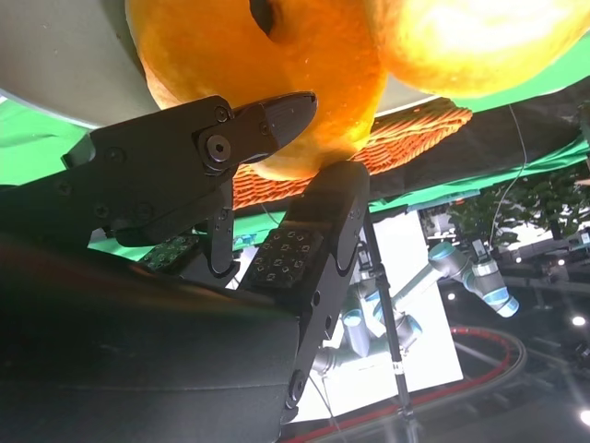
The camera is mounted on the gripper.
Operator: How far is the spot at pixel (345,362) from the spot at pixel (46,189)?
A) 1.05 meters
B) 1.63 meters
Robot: B
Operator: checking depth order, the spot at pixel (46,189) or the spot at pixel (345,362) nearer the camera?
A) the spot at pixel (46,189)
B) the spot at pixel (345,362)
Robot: A
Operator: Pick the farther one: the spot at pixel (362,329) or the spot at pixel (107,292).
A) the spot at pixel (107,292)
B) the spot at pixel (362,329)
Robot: B
